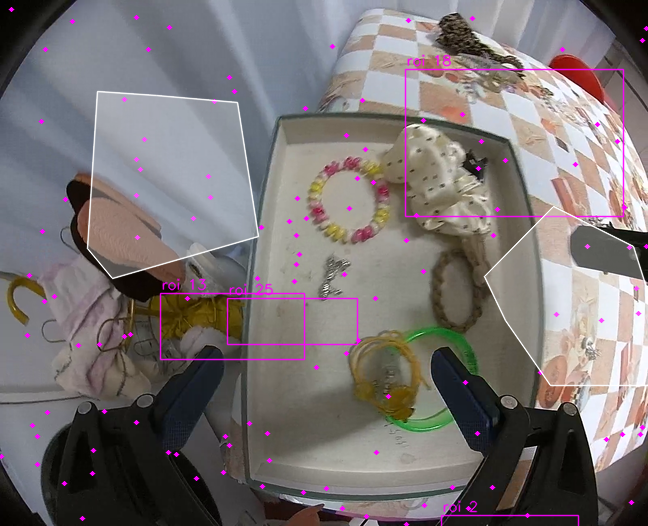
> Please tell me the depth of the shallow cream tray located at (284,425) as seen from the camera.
0.166 m
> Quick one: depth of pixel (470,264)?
0.172 m
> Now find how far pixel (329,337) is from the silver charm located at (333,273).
0.046 m
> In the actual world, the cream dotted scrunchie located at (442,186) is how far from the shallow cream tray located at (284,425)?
0.203 m
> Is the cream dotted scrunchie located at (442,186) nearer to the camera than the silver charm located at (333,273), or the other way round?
the cream dotted scrunchie
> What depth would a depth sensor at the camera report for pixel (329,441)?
0.160 m
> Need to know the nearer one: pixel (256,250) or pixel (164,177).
pixel (256,250)
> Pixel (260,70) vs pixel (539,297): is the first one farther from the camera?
yes
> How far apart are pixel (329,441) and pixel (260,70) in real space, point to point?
0.497 m
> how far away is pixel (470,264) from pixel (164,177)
0.463 m
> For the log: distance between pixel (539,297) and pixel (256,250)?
0.209 m
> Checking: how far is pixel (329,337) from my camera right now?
0.174 m
